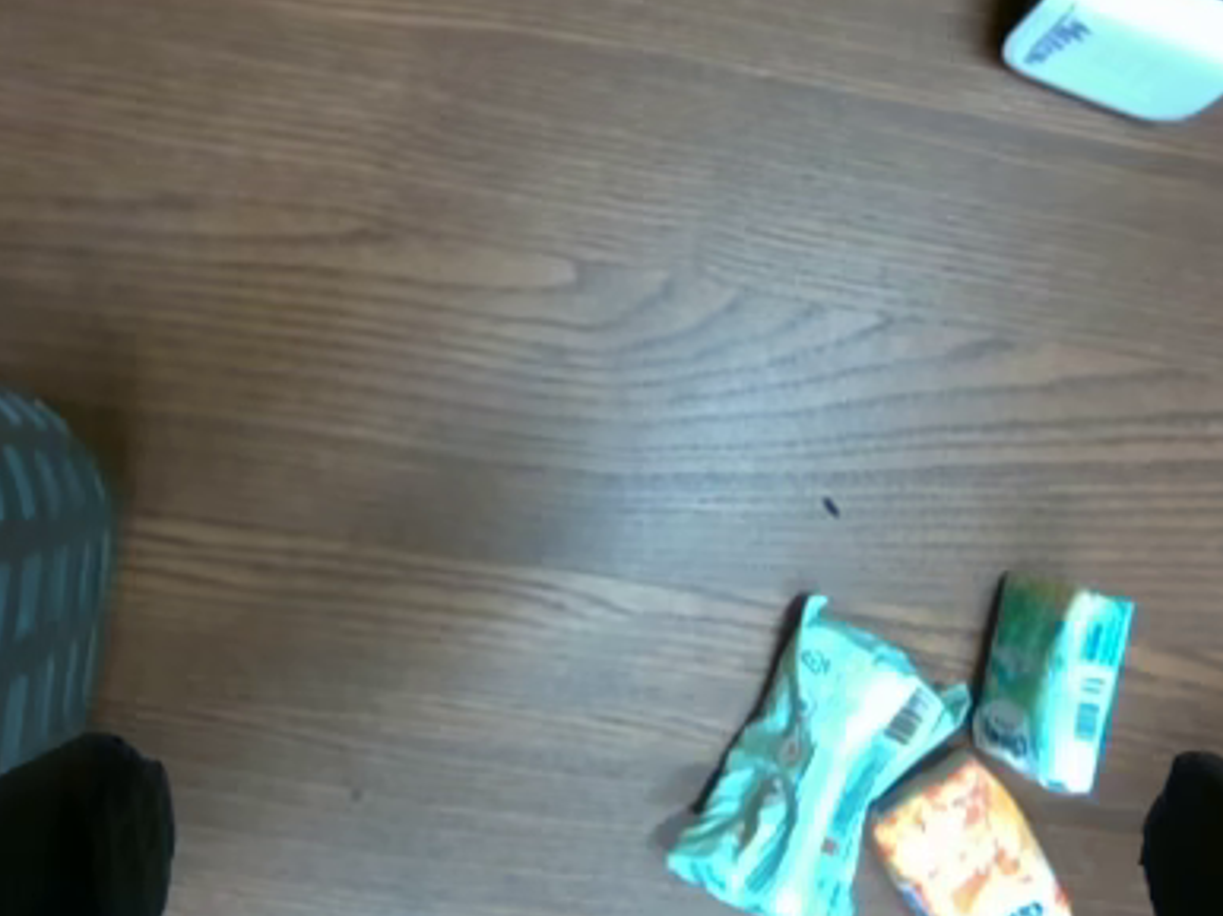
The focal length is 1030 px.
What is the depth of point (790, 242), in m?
0.424
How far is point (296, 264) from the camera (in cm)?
39.8
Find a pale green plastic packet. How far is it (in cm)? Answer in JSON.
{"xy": [850, 721], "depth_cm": 39.6}
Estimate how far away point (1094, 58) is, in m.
0.409
